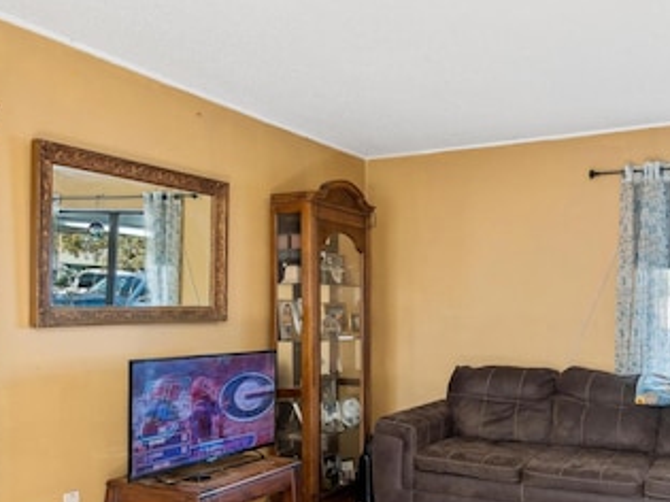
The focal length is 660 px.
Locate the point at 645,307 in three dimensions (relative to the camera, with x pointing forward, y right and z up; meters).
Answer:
(3.82, 1.91, -0.34)

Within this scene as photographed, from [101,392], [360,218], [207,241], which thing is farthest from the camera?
[360,218]

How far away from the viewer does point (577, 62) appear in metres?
3.08

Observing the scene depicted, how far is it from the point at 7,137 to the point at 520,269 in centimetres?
300

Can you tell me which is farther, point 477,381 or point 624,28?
point 477,381

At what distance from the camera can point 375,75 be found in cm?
343

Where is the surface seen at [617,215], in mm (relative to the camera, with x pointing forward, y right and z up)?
(4063, 1826, 230)

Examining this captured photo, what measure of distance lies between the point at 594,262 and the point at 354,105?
182cm

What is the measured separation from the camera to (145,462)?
3.05 meters

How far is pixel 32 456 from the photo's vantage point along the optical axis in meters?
2.94

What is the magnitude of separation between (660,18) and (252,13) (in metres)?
1.64

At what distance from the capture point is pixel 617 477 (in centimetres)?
310

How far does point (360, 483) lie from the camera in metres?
4.17

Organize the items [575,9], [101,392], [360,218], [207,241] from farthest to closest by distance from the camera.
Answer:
[360,218], [207,241], [101,392], [575,9]

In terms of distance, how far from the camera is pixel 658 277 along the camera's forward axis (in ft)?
12.5

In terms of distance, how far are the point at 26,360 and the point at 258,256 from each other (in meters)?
1.49

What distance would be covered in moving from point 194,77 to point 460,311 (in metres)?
2.31

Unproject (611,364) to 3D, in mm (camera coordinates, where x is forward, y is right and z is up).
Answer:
(4014, 1784, -732)

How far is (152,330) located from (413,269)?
2059 mm

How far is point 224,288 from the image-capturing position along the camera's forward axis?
3873 mm

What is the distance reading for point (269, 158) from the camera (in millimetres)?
4283

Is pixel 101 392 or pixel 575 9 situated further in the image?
pixel 101 392

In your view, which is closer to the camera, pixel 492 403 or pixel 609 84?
pixel 609 84
